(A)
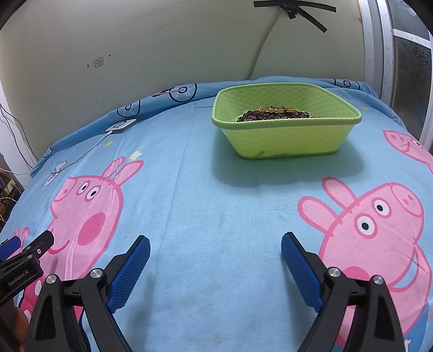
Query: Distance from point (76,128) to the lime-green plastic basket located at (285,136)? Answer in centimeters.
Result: 61.4
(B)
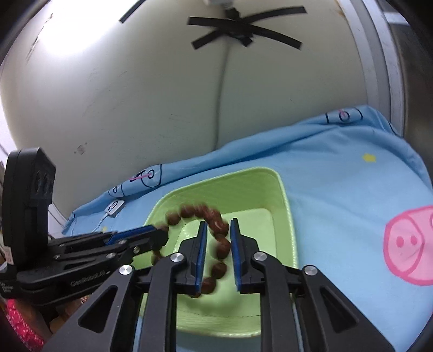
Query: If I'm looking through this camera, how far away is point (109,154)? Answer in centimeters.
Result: 34.1
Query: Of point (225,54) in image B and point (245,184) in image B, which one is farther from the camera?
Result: point (225,54) in image B
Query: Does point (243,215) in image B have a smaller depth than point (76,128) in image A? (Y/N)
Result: Y
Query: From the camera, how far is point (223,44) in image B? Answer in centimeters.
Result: 19.2
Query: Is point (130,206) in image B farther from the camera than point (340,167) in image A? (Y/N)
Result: Y
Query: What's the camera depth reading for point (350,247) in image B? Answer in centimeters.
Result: 9.2
